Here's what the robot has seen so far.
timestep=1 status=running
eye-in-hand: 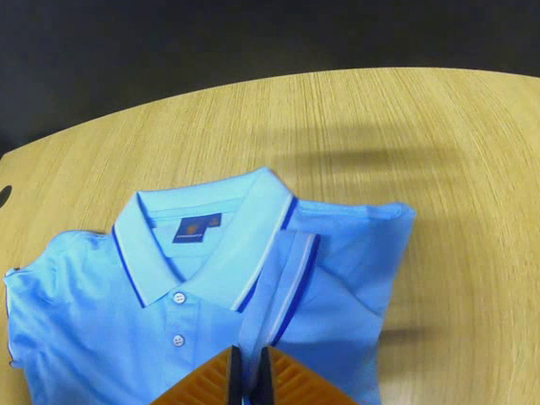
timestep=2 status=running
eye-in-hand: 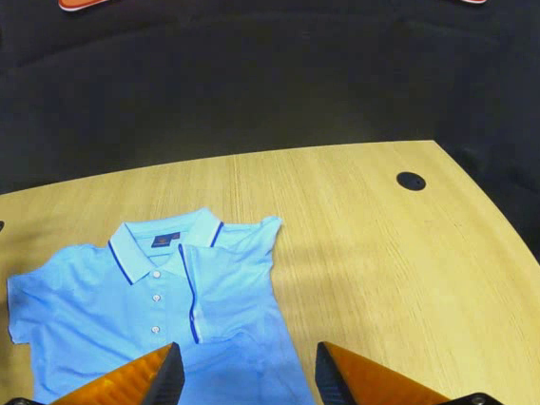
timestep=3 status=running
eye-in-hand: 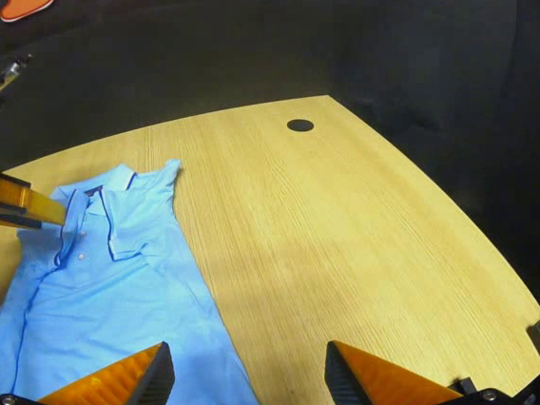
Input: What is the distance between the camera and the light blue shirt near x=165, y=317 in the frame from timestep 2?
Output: 297 mm.
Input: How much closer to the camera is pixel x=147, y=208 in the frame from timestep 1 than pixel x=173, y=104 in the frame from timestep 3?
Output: 326 mm.
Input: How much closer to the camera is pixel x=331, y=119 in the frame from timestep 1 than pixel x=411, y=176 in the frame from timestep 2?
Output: 205 mm.
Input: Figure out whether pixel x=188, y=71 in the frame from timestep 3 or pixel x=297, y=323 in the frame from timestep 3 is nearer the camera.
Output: Pixel x=297, y=323 in the frame from timestep 3.
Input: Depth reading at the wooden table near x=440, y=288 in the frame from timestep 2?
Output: 309 mm.
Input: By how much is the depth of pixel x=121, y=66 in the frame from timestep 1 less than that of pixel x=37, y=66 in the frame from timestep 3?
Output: 82 mm.
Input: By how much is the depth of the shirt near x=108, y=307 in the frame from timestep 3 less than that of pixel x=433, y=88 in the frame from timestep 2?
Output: 189 mm.
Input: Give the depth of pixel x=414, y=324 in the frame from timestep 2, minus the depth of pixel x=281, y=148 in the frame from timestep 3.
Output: -243 mm.
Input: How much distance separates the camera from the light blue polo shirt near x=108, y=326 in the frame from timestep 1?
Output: 211 mm.
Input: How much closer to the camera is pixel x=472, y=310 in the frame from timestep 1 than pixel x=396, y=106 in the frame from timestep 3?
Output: 503 mm.
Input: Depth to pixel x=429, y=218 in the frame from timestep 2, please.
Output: 408 mm.
